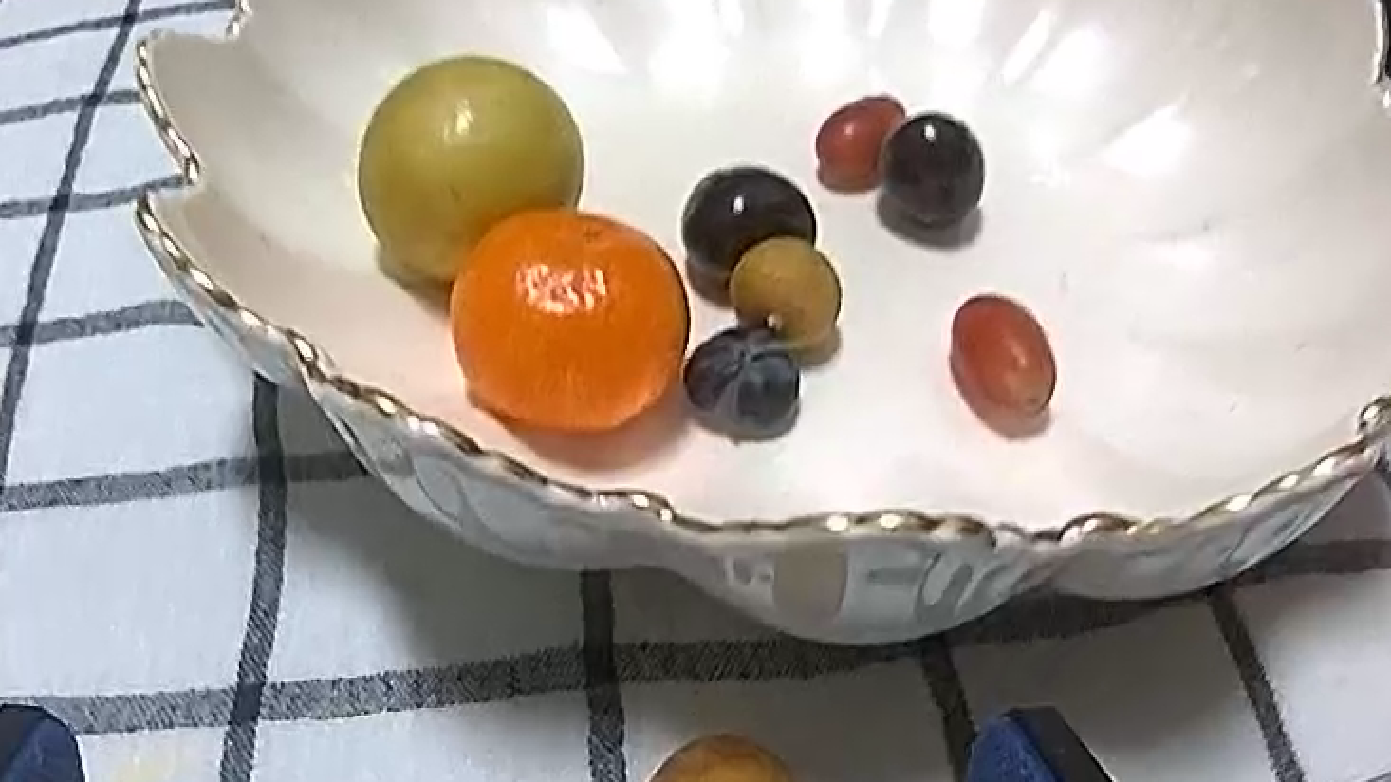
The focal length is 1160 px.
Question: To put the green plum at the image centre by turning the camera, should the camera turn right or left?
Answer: left

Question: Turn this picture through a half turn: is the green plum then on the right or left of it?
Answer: right

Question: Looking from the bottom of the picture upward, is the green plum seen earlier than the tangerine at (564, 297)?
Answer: no

